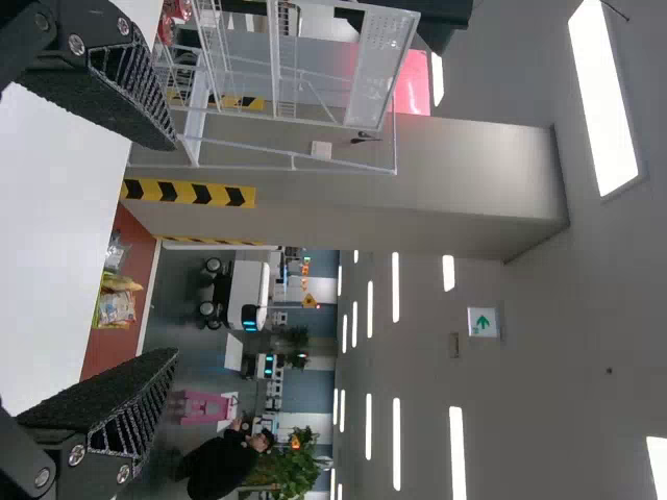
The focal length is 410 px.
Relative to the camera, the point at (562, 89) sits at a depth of 267 centimeters.
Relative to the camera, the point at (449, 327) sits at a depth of 439 centimeters.
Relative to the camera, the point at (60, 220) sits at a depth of 48 centimeters.
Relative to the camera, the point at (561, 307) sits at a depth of 254 centimeters.
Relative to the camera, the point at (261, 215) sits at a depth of 253 centimeters.
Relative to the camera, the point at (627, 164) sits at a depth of 206 centimeters.
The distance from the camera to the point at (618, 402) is 205 centimeters.
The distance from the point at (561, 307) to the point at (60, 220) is 271 centimeters.
